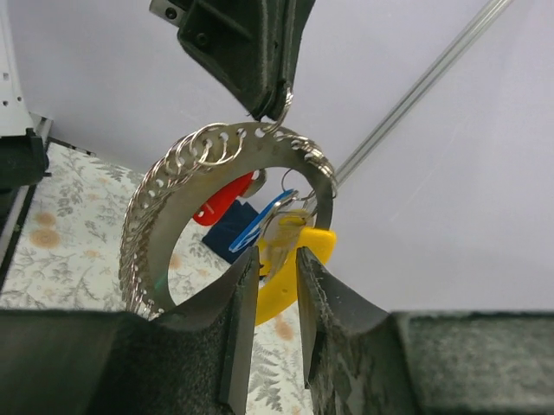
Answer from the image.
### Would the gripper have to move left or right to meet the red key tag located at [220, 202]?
Left.

